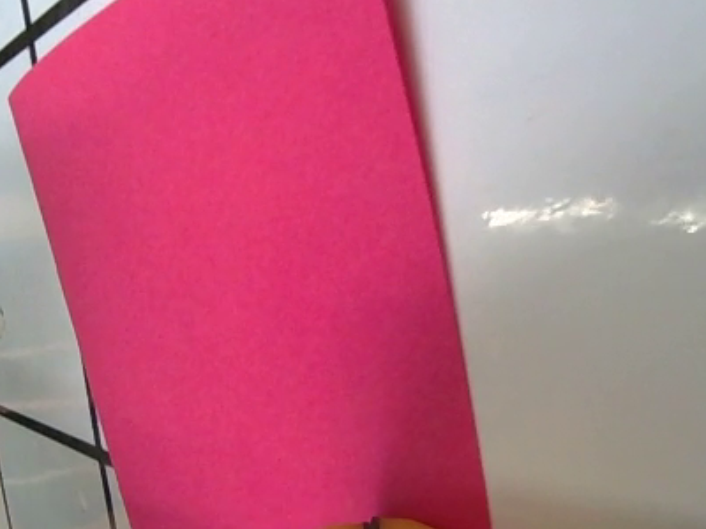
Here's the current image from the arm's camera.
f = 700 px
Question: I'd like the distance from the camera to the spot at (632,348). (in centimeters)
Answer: Its depth is about 6.5 cm.

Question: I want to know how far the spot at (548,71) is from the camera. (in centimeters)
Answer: Looks like 6.8 cm.

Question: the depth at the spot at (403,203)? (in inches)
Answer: 3.3 in from the camera.

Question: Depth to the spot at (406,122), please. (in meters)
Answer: About 0.081 m from the camera.

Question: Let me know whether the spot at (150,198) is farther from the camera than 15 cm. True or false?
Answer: False.

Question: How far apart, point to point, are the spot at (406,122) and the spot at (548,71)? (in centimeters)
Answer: ~1.8 cm

